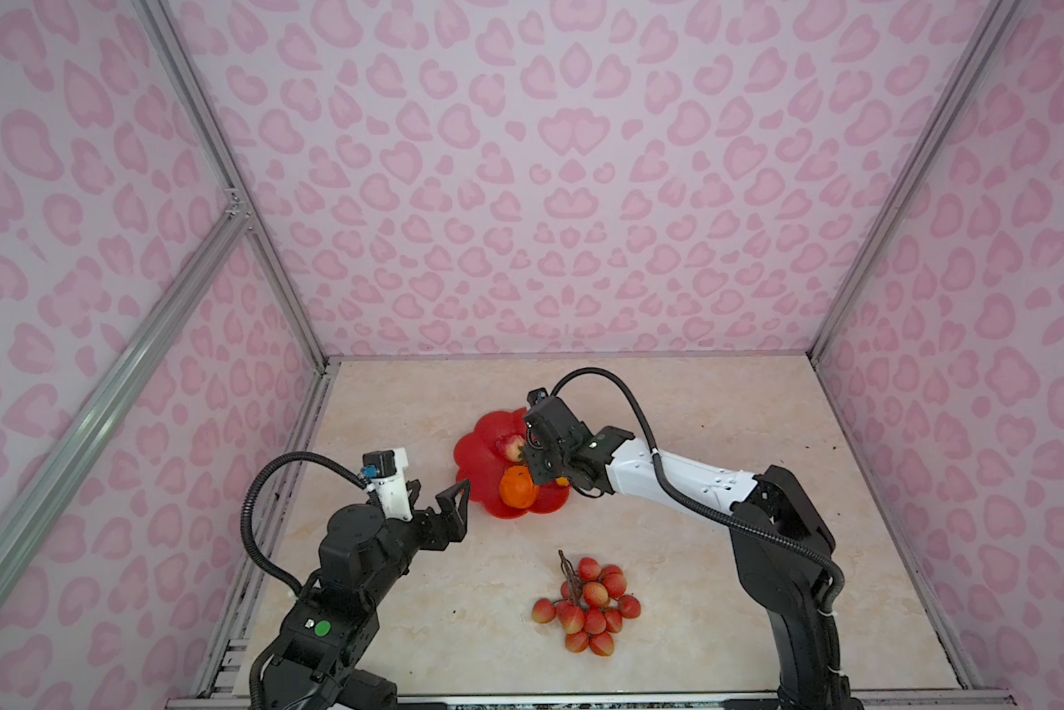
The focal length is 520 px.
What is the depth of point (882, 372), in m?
1.050
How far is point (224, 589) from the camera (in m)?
0.922
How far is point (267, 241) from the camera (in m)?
1.008
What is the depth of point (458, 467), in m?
0.991
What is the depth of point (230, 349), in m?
0.945
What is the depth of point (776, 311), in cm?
118.7
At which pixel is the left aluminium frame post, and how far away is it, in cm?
(238, 195), 92.2 cm
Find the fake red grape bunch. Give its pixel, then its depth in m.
(592, 605), 0.813 m
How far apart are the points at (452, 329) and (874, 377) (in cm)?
91.3
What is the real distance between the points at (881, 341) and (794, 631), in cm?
73.6
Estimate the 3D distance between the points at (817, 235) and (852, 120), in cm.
21.9
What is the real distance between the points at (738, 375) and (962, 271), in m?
0.446
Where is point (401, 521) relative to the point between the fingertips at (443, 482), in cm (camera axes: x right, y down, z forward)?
-3.3, 3.3, -10.2
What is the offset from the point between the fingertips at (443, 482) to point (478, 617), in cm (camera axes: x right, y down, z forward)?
3.7, 23.8, 10.6
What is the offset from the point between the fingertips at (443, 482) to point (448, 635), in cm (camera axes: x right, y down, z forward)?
-0.8, 26.0, 9.1
